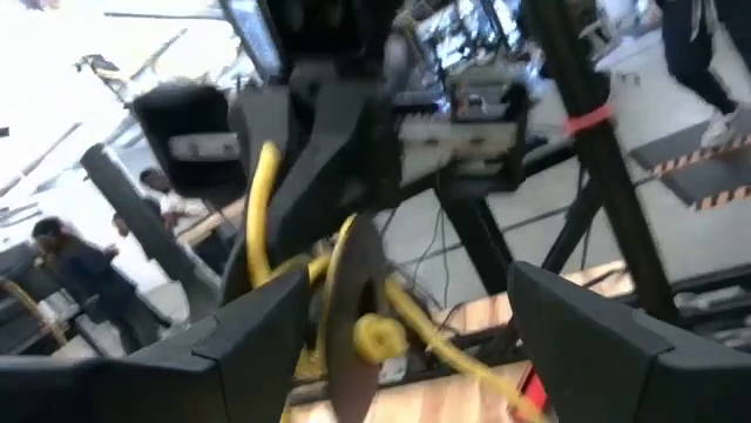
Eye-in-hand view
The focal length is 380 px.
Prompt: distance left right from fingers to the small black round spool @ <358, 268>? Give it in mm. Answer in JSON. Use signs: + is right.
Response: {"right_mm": -17}

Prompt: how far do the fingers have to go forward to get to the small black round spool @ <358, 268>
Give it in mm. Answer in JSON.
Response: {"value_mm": 13}

